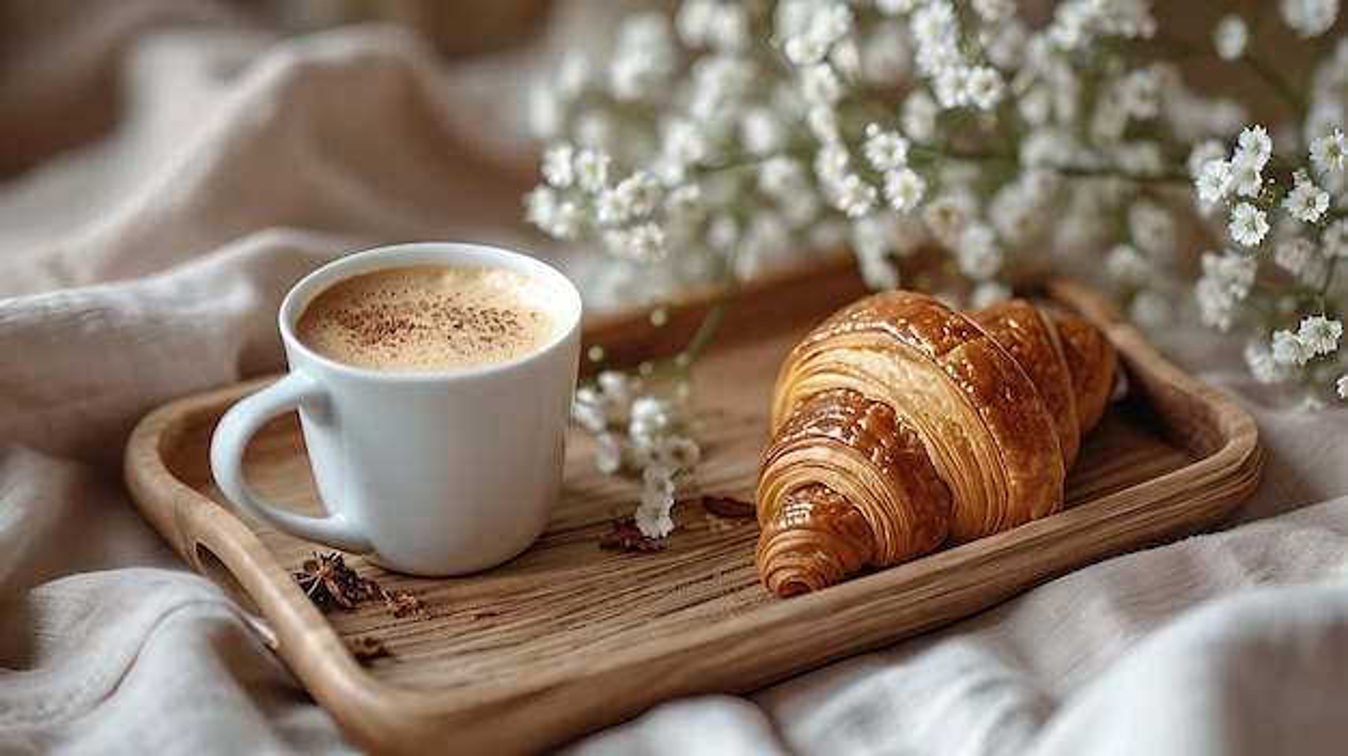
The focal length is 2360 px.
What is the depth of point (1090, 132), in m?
0.843
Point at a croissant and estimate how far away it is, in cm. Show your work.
Location: (922, 434)
Endpoints: (759, 520), (1103, 334)
Span in the image = √((1103 - 759)² + (520 - 334)²) = 391 px
Physical span ≈ 11.5 cm
Depth = focal length × physical span / span in the image = 2360 × 11.5 / 391 = 69.4 cm
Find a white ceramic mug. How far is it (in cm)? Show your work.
Location: (418, 434)
Endpoints: (216, 477), (569, 403)
Span in the image = √((569 - 216)² + (477 - 403)²) = 361 px
Physical span ≈ 10.4 cm
Depth = focal length × physical span / span in the image = 2360 × 10.4 / 361 = 68.0 cm
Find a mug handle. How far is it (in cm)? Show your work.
Location: (244, 434)
Endpoints: (246, 397), (311, 539)
Span in the image = √((311 - 246)² + (539 - 397)²) = 156 px
Physical span ≈ 4.4 cm
Depth = focal length × physical span / span in the image = 2360 × 4.4 / 156 = 66.6 cm
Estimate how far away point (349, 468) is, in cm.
67.8
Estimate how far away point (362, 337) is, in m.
0.690
